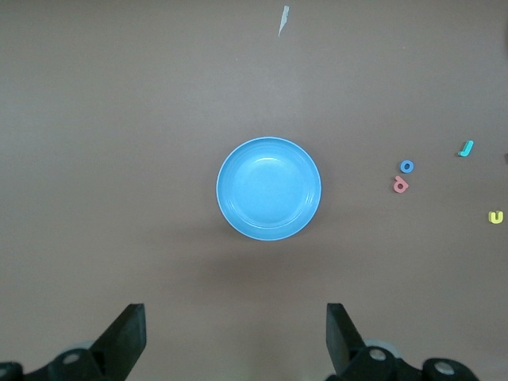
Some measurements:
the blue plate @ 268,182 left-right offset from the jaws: Right: 3 cm
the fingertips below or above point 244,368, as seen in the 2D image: Above
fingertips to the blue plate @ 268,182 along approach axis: 44 cm
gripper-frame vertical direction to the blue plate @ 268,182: Up
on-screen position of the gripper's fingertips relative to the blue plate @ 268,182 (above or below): Below
